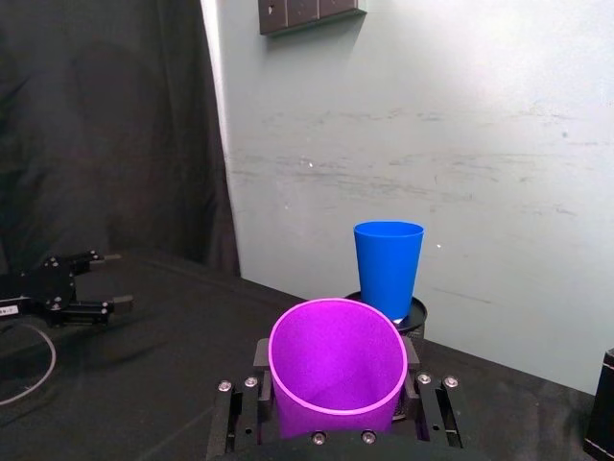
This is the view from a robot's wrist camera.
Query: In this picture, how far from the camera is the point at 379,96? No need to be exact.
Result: Somewhere near 74 cm.
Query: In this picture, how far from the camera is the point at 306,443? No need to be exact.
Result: Somewhere near 10 cm.
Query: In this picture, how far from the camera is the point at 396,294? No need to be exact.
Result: Somewhere near 34 cm.
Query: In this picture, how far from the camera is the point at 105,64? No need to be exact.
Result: Somewhere near 79 cm.
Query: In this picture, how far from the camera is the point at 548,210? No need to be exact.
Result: Somewhere near 59 cm.
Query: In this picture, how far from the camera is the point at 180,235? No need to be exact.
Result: Somewhere near 101 cm.
